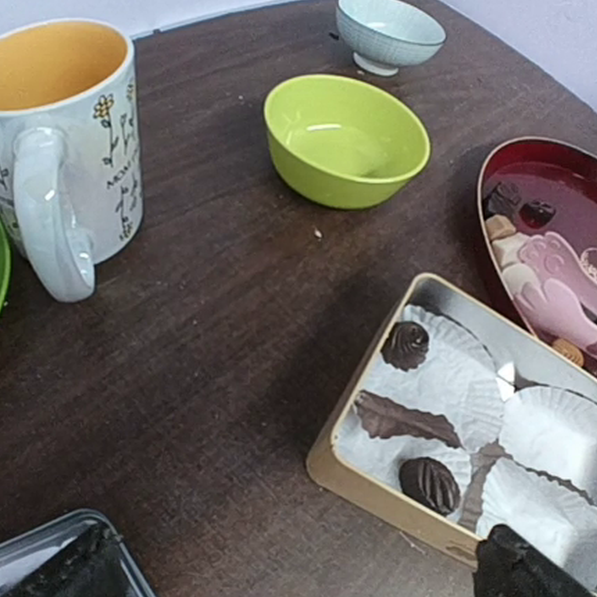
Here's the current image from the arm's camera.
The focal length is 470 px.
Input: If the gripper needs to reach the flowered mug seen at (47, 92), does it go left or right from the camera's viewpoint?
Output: left
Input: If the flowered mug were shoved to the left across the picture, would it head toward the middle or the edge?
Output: the edge
